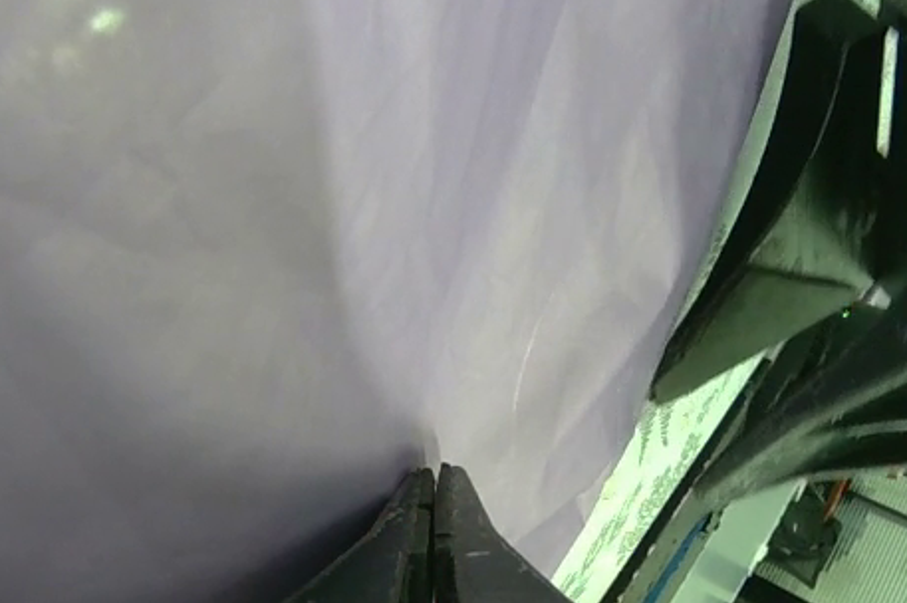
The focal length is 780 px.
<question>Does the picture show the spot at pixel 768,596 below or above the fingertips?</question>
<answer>Below.</answer>
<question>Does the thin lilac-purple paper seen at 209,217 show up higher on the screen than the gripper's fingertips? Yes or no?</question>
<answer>Yes.</answer>
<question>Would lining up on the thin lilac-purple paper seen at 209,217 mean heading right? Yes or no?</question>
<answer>No.</answer>
